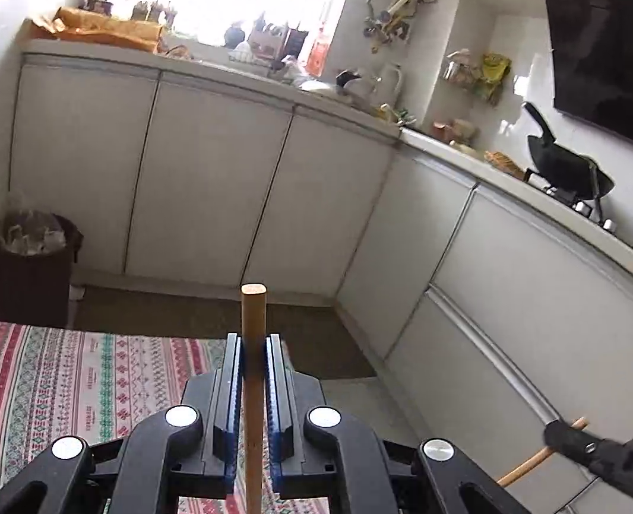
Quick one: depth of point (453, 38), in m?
The camera is 1.37 metres from point (453, 38).
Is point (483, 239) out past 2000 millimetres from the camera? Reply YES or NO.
NO
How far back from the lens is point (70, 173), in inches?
Roughly 33 inches from the viewpoint.
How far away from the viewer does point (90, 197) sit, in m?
0.91 metres or so.
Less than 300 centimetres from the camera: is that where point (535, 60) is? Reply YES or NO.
YES
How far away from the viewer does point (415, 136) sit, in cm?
Its depth is about 114 centimetres.
